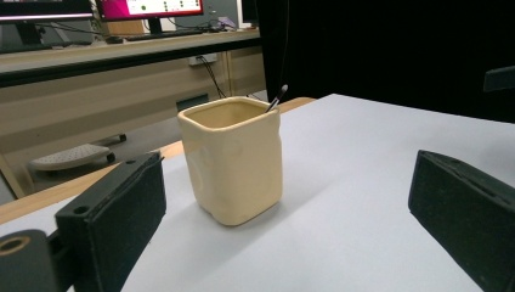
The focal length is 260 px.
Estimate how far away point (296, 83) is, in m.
1.576
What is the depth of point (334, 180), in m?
0.328
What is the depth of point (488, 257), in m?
0.064
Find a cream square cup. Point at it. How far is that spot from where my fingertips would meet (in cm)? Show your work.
Where the fingertips would meet: at (280, 163), depth ~ 11.4 cm
Cream square cup: at (231, 138), depth ~ 22.1 cm
Forward = object depth - fingertip depth = 22.1 - 11.4 = 10.7 cm
Right of the fingertips ~ -3.2 cm
Down from the fingertips ~ -1.4 cm
Distance = sqrt(forward**2 + right**2 + down**2) = sqrt(10.7**2 + (-3.2)**2 + (-1.4)**2) = 11.3 cm
